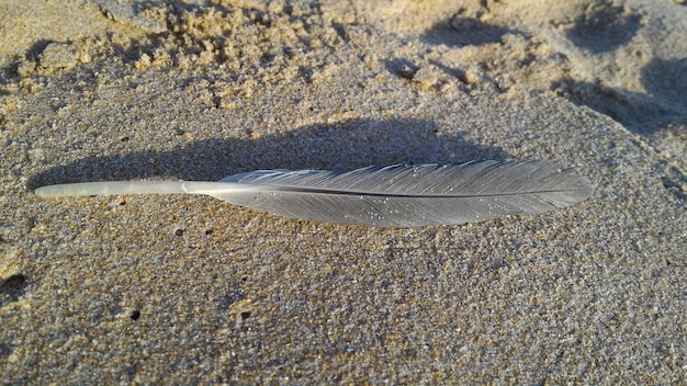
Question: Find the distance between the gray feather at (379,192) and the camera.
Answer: ~6.1 inches.

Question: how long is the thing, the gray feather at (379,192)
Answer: ~5.0 inches.

